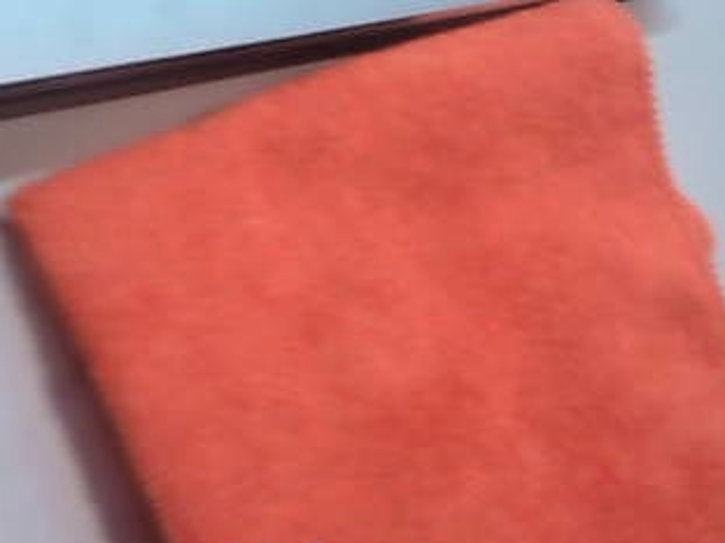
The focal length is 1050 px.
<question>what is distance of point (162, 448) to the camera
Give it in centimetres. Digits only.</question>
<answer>18</answer>
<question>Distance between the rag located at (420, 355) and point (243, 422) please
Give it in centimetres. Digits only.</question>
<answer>4</answer>
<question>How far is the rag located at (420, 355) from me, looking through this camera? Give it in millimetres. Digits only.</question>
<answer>219</answer>
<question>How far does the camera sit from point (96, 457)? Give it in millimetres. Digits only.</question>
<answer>190</answer>
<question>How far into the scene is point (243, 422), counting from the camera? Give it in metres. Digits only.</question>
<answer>0.19</answer>
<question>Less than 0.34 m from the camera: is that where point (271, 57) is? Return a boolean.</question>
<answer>True</answer>
